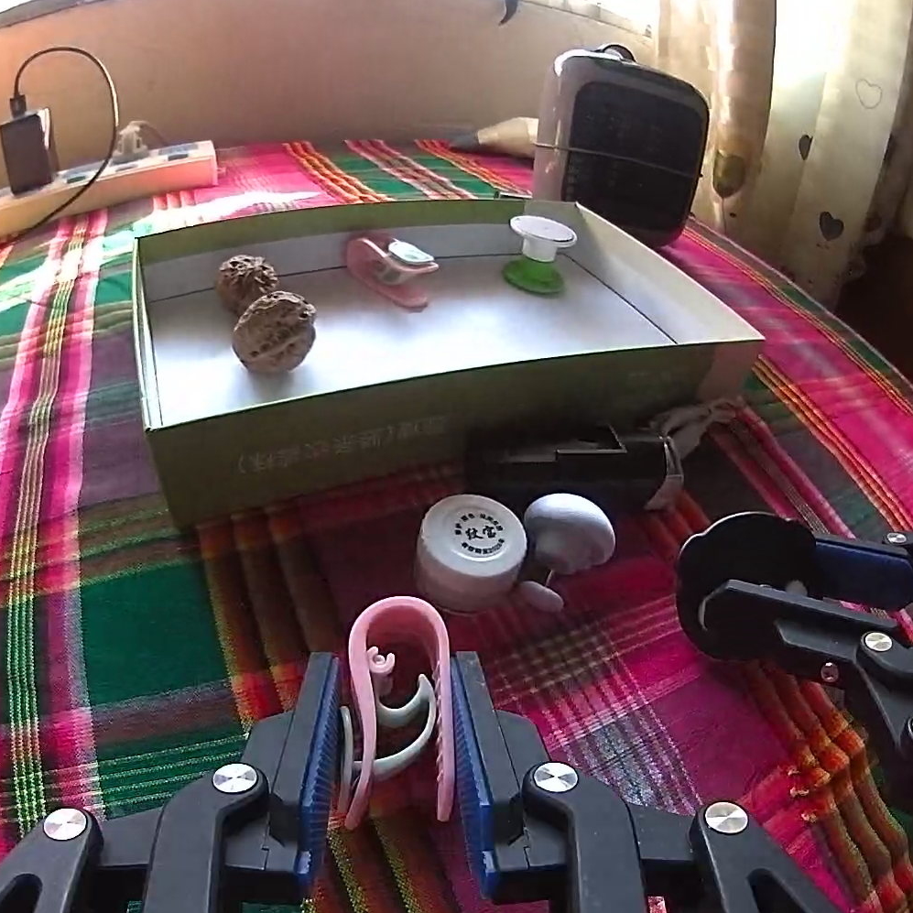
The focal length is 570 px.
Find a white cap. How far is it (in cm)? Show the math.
Location: (474, 542)
Endpoints: (460, 611), (481, 496)
Span in the image = √((481 - 460)² + (611 - 496)²) = 117 px
True span ≈ 3.0 cm
Distance = focal length · true span / span in the image = 570 · 3.0 / 117 = 14.6 cm
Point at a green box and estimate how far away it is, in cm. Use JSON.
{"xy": [632, 356], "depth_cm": 16.9}
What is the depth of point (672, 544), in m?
0.163
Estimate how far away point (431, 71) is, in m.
0.484
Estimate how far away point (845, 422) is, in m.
0.228
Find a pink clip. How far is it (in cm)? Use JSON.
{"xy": [388, 621], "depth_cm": 12.1}
